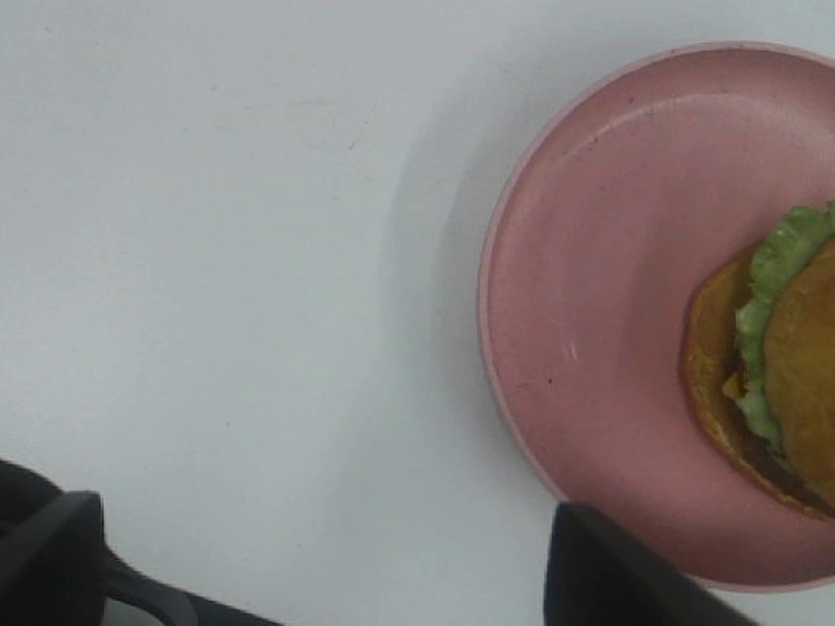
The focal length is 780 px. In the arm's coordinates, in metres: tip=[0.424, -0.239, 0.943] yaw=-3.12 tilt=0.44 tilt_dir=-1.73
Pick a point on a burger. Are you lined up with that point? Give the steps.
Burger: pixel (760, 354)
Spot straight below the gripper: (284, 464)
Error right in the picture ≈ 0.154 m
Error up in the picture ≈ 0.040 m
Picture right, in the arm's axes = (cos(yaw), sin(yaw)) = (cos(-3.12), sin(-3.12)) = (-1.000, -0.022)
Picture up, in the arm's axes = (-sin(yaw), cos(yaw)) = (0.022, -1.000)
Move = error right × picture right + error up × picture up = 0.154 × (-1.000, -0.022) + 0.040 × (0.022, -1.000) = (-0.153, -0.043) m
Goal = tip + move = (0.424, -0.239) + (-0.153, -0.043) = (0.271, -0.282) m
Distance to move = √((-0.153)² + (-0.043)²) = 0.159 m
Lined up (within 0.02 m)? 0.159 ≥ 0.02, so no
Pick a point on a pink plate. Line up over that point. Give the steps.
Pink plate: pixel (669, 169)
Spot straight below the gripper: (284, 464)
Error right in the picture ≈ 0.151 m
Error up in the picture ≈ 0.116 m
Picture right, in the arm's axes = (cos(yaw), sin(yaw)) = (cos(-3.12), sin(-3.12)) = (-1.000, -0.022)
Picture up, in the arm's axes = (-sin(yaw), cos(yaw)) = (0.022, -1.000)
Move = error right × picture right + error up × picture up = 0.151 × (-1.000, -0.022) + 0.116 × (0.022, -1.000) = (-0.148, -0.119) m
Goal = tip + move = (0.424, -0.239) + (-0.148, -0.119) = (0.276, -0.358) m
Distance to move = √((-0.148)² + (-0.119)²) = 0.190 m
Lined up before moving (within 0.02 m)? 0.190 ≥ 0.02, so no
